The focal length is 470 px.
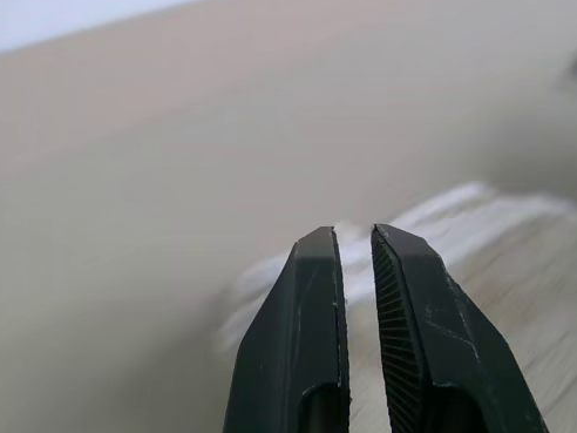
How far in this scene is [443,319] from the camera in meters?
0.066

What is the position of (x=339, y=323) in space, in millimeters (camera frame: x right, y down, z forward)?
(7, 15, 66)

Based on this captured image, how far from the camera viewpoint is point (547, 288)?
17.5 centimetres

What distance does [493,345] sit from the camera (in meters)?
0.064

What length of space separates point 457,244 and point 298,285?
14.1 centimetres

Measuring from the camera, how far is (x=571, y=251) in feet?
0.616

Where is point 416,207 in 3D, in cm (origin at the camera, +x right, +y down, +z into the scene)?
(6.0, -0.4, 21.3)

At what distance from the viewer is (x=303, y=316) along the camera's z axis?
0.067 m

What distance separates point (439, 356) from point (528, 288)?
13.6 cm

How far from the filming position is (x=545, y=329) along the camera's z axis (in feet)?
0.531

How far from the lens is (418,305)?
2.68 inches

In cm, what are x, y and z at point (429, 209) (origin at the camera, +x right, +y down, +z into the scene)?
(6.6, -0.3, 21.2)

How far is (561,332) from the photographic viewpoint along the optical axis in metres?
0.161

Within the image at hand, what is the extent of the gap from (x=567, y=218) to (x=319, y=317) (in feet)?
0.599

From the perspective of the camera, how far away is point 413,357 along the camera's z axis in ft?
0.205
